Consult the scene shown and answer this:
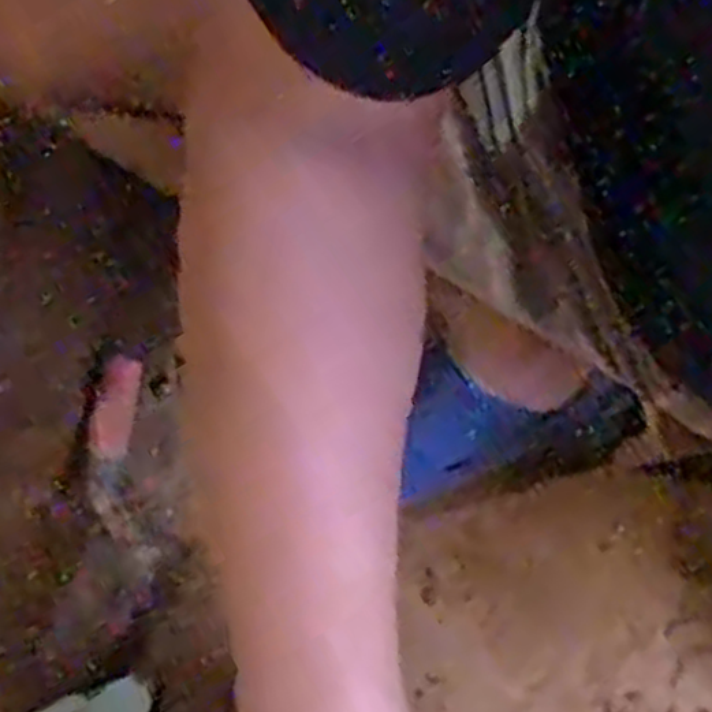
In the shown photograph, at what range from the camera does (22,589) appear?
714 mm

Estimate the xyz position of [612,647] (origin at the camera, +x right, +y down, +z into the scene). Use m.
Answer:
(0.180, 0.205, 0.740)

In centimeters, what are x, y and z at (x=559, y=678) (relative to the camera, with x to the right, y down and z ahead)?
(14.2, 22.6, 73.6)

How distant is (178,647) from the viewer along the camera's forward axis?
72.8 centimetres

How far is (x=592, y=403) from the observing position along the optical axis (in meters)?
0.695

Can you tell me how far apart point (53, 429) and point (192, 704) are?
0.217 m

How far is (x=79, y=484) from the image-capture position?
719 millimetres

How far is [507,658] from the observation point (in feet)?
2.420

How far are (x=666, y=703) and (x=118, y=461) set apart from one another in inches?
16.44

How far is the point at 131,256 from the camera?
0.702 metres

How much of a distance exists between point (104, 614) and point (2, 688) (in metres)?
0.084

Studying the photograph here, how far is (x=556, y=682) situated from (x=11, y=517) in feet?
1.316

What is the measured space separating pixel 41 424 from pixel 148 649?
0.177 metres

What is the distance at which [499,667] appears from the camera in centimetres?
73.5

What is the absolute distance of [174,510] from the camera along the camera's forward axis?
731mm

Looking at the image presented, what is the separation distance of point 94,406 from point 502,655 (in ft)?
1.108

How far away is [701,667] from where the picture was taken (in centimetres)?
73.6

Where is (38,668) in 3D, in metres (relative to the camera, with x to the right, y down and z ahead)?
(-0.223, 0.219, 0.713)
